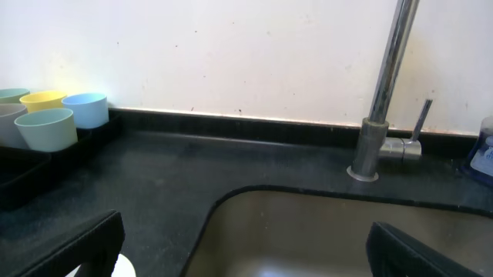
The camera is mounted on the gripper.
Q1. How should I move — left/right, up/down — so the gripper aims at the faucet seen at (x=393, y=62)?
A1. 18 centimetres right, 1 centimetre up

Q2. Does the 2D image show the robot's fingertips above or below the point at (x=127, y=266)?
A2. above

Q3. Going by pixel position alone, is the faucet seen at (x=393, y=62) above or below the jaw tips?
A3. above

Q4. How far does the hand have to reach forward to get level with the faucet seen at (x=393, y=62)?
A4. about 27 centimetres

